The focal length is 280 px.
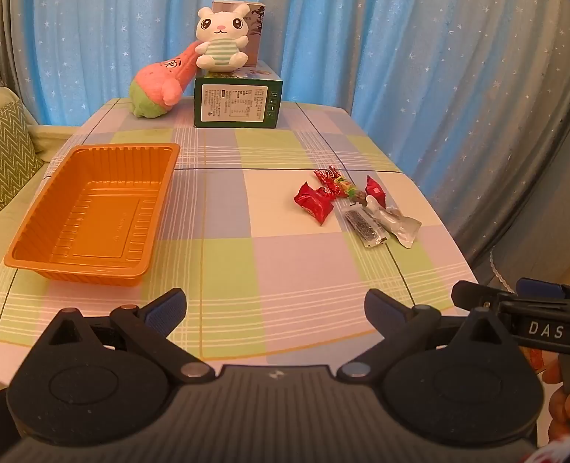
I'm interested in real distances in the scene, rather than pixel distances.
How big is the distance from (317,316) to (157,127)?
554 millimetres

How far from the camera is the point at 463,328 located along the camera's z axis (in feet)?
0.23

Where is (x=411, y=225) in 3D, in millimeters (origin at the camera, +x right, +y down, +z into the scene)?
(220, -10, 445)

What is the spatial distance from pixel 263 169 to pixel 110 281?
1.154 ft

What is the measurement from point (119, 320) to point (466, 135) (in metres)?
1.26

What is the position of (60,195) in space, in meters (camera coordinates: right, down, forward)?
(-0.357, -0.055, 0.327)

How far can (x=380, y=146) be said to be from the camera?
1.02m

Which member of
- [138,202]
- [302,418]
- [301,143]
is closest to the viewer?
[302,418]

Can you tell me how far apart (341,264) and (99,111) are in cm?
77.7

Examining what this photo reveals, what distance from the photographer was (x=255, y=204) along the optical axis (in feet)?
1.48

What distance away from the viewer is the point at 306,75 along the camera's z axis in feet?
2.90

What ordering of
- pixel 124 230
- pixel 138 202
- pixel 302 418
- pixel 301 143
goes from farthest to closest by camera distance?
pixel 301 143 → pixel 138 202 → pixel 124 230 → pixel 302 418

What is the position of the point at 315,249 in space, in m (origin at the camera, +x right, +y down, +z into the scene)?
(0.044, 0.026, 0.407)

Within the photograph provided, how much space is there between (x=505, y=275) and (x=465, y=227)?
12.90 inches

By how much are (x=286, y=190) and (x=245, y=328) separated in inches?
10.63

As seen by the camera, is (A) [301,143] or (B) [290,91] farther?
(B) [290,91]

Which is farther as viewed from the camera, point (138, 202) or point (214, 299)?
point (138, 202)

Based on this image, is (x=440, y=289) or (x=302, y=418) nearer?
(x=302, y=418)

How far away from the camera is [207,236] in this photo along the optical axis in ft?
1.27

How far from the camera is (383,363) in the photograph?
63mm

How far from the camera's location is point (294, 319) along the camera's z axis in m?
0.32

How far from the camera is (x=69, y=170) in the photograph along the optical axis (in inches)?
13.90

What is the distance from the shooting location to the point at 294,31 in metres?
0.72
